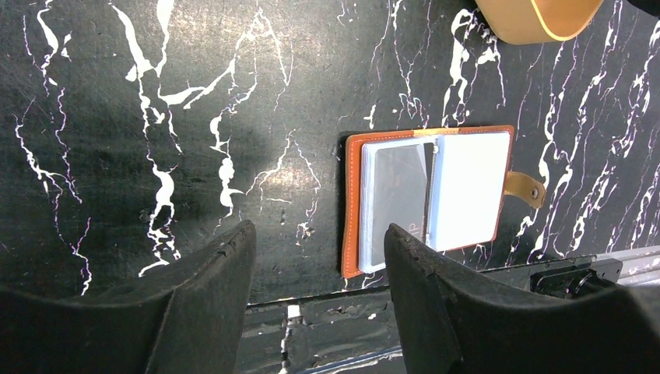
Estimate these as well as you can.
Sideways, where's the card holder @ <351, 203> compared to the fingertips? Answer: right: 2.1 cm
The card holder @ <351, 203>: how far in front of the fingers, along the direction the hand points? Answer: 5.6 cm
